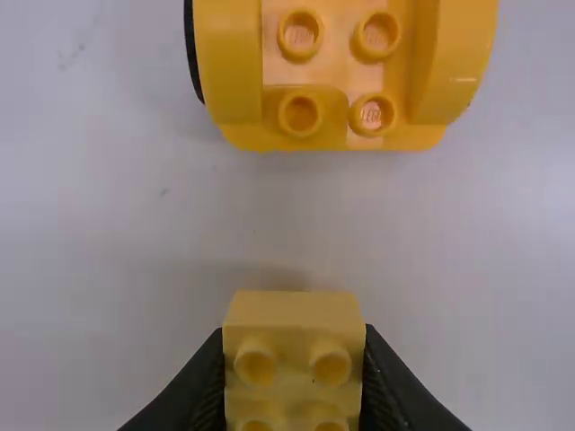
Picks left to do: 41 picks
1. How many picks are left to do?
41 picks
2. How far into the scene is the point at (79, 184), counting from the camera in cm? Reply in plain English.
Depth: 10 cm.
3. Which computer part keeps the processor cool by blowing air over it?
A fan
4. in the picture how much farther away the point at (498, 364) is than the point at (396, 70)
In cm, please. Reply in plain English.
Looks like 5 cm.
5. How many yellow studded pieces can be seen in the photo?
Two
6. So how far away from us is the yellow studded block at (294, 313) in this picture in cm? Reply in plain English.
Looks like 8 cm.
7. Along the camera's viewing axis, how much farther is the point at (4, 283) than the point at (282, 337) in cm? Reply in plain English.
by 2 cm
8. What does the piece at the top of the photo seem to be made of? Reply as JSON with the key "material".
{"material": "plastic"}
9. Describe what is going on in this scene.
A yellow studded toy brick is between the dark fingers of a gripper at the bottom of the view. Another yellow piece with studs and raised, curved sides is at the top. The background is a plain, pale grey surface.
